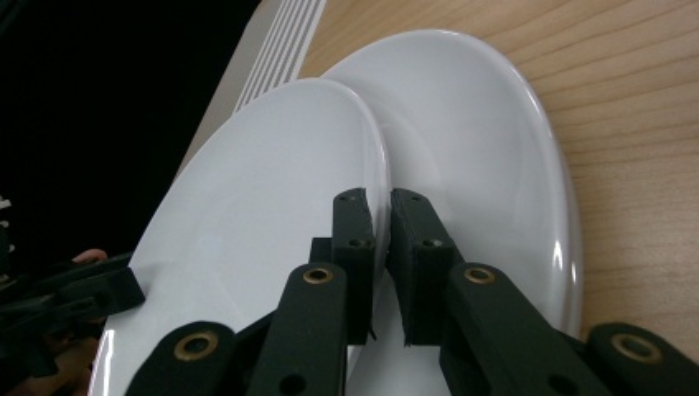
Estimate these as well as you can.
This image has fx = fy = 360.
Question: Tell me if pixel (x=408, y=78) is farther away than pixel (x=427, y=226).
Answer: Yes.

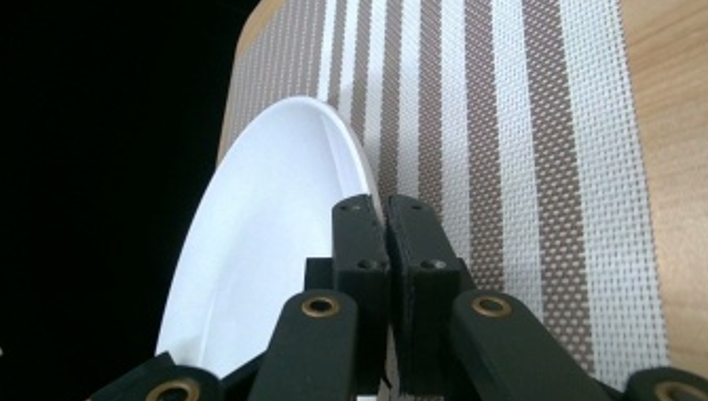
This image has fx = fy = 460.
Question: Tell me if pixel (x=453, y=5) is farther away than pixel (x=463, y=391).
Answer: Yes.

